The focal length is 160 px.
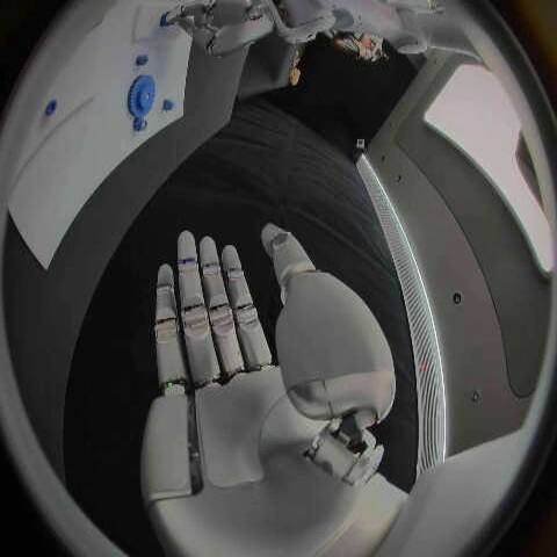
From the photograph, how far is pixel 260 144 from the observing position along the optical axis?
1.203 meters

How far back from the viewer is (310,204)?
41.26 inches

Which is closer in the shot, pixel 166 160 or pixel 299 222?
pixel 166 160

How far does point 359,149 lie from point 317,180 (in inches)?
86.37

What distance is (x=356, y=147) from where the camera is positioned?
246.0 centimetres

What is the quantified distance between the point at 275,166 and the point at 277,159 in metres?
0.131

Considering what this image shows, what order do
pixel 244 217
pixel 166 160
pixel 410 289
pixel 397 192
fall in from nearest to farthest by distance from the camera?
1. pixel 166 160
2. pixel 244 217
3. pixel 410 289
4. pixel 397 192

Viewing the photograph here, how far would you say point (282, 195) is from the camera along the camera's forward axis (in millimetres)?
964

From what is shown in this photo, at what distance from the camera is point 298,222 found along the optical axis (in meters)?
0.910

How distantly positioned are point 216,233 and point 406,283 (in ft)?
4.974

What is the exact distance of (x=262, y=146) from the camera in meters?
1.195

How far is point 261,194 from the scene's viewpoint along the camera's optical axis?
0.887 metres

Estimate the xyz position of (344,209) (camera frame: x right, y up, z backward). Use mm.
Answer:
(607, 487, -1251)

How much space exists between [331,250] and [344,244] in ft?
0.533

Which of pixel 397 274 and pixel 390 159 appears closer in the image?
pixel 397 274

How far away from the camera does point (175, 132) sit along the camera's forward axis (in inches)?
10.98

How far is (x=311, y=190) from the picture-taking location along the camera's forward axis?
1148mm

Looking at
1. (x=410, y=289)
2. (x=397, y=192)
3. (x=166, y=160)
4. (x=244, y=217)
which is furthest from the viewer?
(x=397, y=192)

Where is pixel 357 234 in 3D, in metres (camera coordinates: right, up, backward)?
(0.674, 0.284, -1.151)

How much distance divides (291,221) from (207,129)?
59.5 centimetres

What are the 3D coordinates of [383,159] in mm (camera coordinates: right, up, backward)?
(1770, 1556, -1914)

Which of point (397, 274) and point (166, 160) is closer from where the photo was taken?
point (166, 160)

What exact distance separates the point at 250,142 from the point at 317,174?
0.669 m
